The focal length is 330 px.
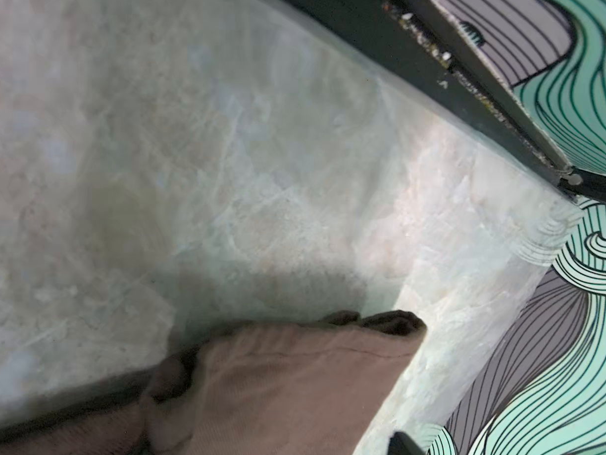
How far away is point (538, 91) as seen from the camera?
0.291 meters

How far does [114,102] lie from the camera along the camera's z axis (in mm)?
75

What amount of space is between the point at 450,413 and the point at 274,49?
0.669 metres

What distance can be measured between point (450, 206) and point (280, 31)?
15.9cm

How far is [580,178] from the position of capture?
523mm

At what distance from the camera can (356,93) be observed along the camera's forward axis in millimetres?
124

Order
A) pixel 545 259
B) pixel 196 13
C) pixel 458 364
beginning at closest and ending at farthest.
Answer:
1. pixel 196 13
2. pixel 458 364
3. pixel 545 259

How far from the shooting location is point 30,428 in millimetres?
91

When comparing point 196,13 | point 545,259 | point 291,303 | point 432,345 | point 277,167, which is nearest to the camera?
point 196,13

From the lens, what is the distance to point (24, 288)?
77 mm

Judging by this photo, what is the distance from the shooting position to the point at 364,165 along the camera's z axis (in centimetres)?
14.4

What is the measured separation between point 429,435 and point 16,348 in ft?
2.089

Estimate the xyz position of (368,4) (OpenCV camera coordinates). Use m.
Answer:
(0.031, -0.103, 0.178)

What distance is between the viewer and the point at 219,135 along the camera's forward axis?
0.314 feet

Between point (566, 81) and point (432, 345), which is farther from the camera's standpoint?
point (432, 345)

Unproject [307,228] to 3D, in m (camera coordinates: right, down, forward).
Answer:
(0.001, 0.001, 0.137)

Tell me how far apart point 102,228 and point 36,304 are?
25mm

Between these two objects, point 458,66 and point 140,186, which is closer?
point 140,186

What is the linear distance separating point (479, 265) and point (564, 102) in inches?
5.37

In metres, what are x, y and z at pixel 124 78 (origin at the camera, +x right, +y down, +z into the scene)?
(-0.041, -0.031, 0.075)

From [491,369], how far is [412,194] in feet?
1.837

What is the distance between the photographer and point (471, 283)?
31.8cm

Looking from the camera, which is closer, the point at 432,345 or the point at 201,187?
the point at 201,187
